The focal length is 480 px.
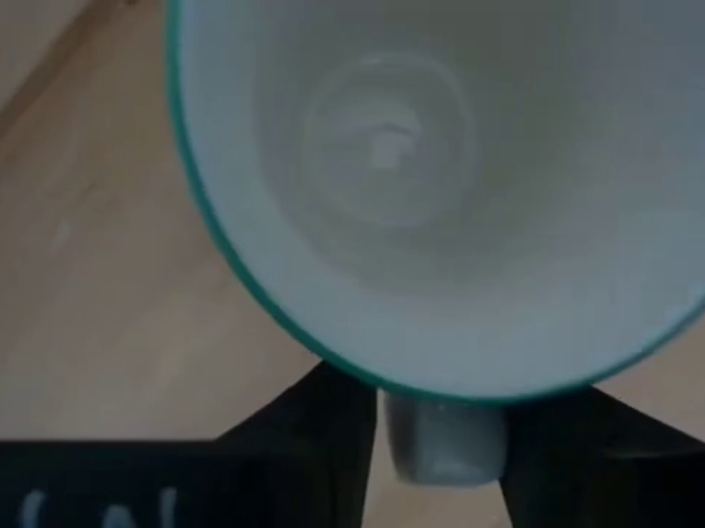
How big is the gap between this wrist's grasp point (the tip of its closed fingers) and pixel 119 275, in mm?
118

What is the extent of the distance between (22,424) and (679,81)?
22.0cm

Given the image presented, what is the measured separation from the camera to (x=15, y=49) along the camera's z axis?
152 mm

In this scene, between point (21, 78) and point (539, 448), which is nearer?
point (539, 448)

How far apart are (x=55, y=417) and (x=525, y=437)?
6.91 inches

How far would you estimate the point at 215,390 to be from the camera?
0.184 metres

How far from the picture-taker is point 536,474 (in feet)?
0.227

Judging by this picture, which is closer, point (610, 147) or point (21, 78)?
point (610, 147)

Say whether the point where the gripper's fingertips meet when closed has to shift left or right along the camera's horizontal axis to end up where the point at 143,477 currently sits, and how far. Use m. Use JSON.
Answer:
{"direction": "left", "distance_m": 0.033}

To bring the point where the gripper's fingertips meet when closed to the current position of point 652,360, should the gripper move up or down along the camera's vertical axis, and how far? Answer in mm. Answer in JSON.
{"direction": "down", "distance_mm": 22}

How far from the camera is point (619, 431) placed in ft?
0.190

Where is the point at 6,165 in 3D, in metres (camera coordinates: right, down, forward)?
(-0.110, -0.032, 0.160)

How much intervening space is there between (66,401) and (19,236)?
0.061 meters

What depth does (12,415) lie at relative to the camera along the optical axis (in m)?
0.179

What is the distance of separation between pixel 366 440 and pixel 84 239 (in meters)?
0.130

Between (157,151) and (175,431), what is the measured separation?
10.5 centimetres

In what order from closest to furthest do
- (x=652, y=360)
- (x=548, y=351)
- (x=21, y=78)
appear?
(x=548, y=351) → (x=21, y=78) → (x=652, y=360)

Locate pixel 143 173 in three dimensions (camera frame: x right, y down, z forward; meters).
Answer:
(-0.070, -0.030, 0.164)

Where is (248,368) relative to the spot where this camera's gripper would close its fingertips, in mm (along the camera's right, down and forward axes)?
(-57, 20, 75)

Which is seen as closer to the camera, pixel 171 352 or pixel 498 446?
pixel 498 446

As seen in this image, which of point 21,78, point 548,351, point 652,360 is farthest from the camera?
point 652,360

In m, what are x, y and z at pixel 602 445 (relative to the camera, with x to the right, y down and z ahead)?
(0.030, 0.022, 0.055)

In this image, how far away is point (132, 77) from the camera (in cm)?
15.7

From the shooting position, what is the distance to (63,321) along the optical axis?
17.3cm

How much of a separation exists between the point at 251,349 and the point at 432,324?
0.128 metres

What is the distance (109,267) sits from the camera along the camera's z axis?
170mm

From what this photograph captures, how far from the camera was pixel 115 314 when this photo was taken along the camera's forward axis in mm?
174
